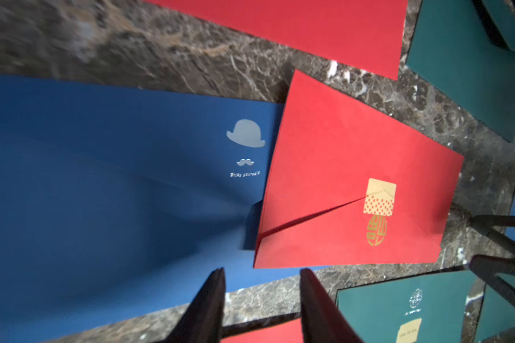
- Explaining to a person looking back at the camera: is the flat navy blue paper envelope at (106,179) on their left or right relative to the gold sticker at (380,197)? Format: JSON
- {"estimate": "right"}
- If a person has spotted the flat navy blue paper envelope at (106,179), is looking leftward in the picture the right advice for finding the gold sticker at (380,197)? Format: JSON
- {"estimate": "no"}
- If the rule is 'grab the flat navy blue paper envelope at (106,179) unless it is closer to the camera than the gold sticker at (380,197)', should the flat navy blue paper envelope at (106,179) be grabbed? Format: JSON
- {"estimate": "no"}
